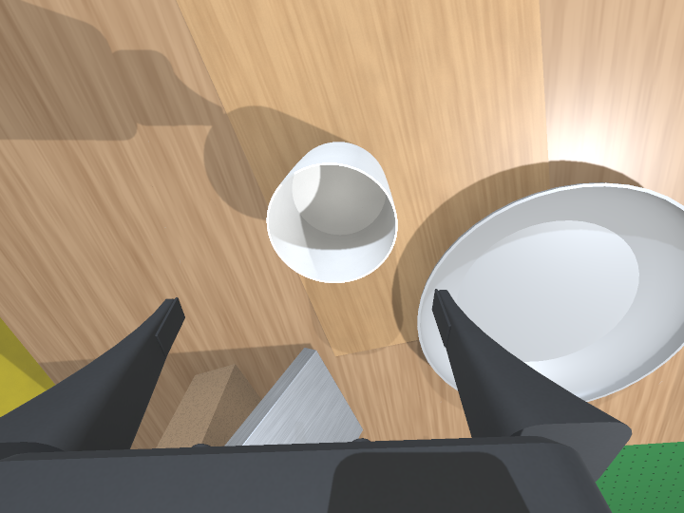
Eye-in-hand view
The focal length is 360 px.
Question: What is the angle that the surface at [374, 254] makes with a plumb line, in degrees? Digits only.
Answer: 2

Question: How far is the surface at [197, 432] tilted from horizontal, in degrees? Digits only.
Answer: 90

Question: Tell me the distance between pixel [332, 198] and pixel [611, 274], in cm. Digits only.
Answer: 24.4

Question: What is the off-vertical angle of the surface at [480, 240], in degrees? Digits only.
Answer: 65

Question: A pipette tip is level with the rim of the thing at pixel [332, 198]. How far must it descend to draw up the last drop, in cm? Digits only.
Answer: 6.7

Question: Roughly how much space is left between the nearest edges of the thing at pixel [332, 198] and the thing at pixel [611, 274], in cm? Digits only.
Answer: 5.2

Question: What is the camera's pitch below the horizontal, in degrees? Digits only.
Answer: 61

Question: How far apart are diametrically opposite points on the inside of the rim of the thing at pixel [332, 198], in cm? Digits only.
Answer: 7.9

